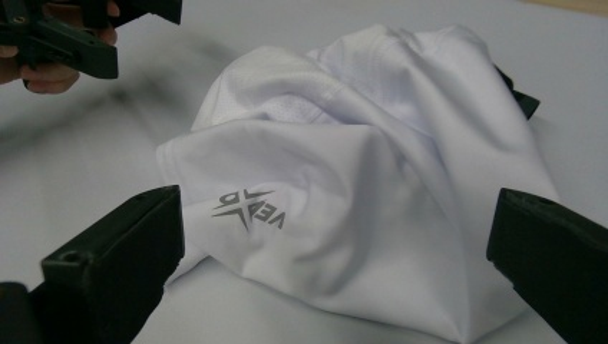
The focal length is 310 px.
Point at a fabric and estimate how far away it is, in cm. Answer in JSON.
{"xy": [353, 149], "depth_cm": 14.2}
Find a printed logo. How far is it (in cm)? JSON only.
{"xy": [251, 209], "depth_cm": 16.5}
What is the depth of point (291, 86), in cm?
17.3
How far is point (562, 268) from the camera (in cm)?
6.7
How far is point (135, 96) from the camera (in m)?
0.307
